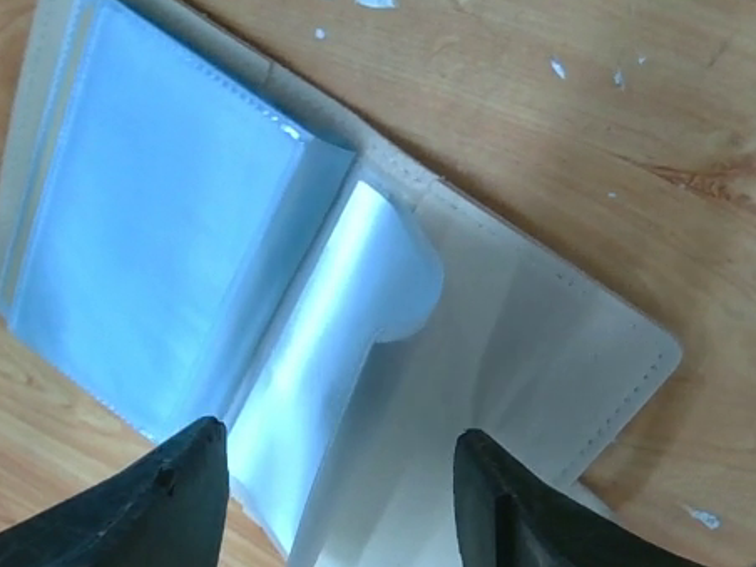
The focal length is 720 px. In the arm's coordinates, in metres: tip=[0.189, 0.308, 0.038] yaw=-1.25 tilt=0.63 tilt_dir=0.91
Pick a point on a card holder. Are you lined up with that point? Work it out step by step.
Card holder: at (435, 332)
Going straight down, the gripper lands at: (374, 398)
Gap right in the image ≈ 0.013 m
Gap up in the image ≈ 0.017 m
Image right, in the arm's axes = (cos(yaw), sin(yaw)) = (cos(-1.25), sin(-1.25)) = (0.315, -0.949)
Image up, in the arm's axes = (-sin(yaw), cos(yaw)) = (0.949, 0.315)
Move = gap right · image right + gap up · image up = 0.013 · (0.315, -0.949) + 0.017 · (0.949, 0.315) = (0.020, -0.007) m
Goal = tip + move = (0.189, 0.308) + (0.020, -0.007) = (0.209, 0.301) m
Length of the move = √(0.020² + (-0.007)²) = 0.021 m
Lined up (within 0.02 m)? 0.021 ≥ 0.02, so no
